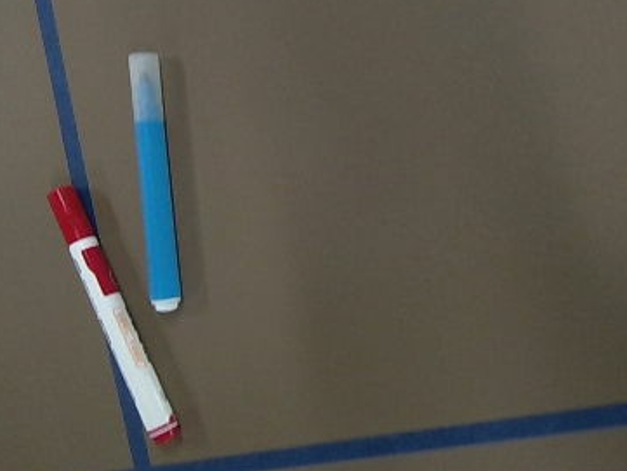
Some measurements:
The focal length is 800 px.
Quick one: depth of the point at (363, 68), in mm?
377 mm.

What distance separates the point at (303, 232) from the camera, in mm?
392 mm.

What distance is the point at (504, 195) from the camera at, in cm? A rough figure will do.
36 cm.

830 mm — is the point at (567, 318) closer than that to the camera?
Yes.

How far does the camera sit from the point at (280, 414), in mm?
402 mm.

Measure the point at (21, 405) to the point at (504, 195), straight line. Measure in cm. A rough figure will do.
29 cm.

